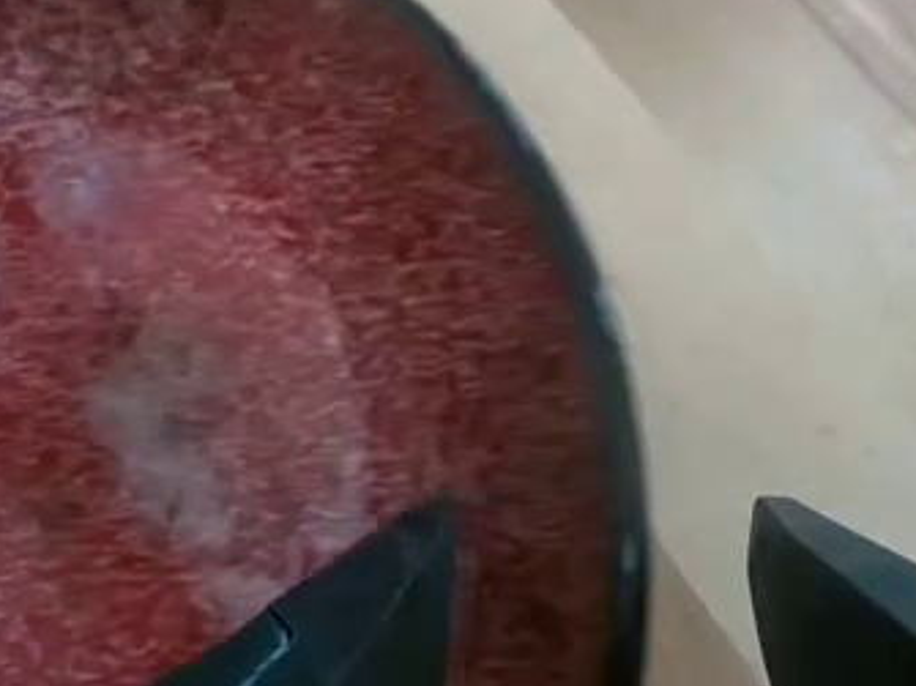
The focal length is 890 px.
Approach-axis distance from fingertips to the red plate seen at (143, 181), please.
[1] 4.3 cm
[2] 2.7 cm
1
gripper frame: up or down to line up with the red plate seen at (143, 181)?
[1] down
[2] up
2
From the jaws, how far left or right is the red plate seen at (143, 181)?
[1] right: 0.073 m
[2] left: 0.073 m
2
